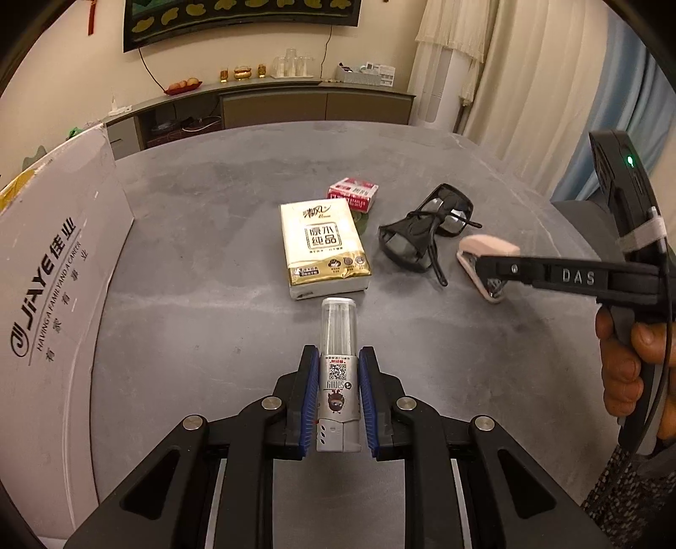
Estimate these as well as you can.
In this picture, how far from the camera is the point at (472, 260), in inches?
around 8.0 inches
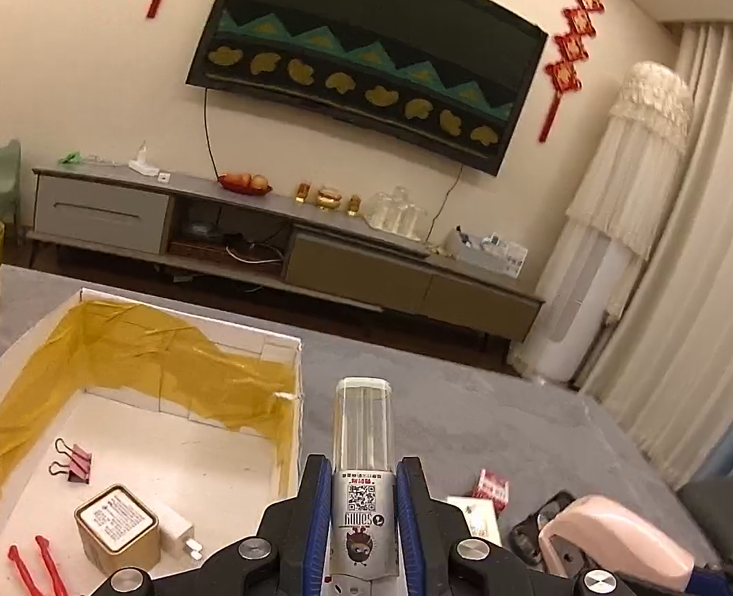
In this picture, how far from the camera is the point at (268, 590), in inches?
around 2.5 inches
